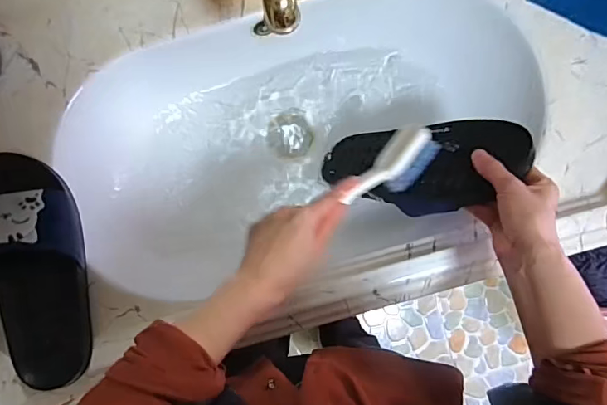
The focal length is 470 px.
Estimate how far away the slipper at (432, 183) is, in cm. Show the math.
Edges: (322, 179), (534, 151)
True size parallel to the image plane ≈ 24.9 cm
Size in the image = √((534 − 322)² + (179 − 151)²) = 214 px
Distance = focal length × true size / size in the image = 470 × 24.9 / 214 = 54.7 cm
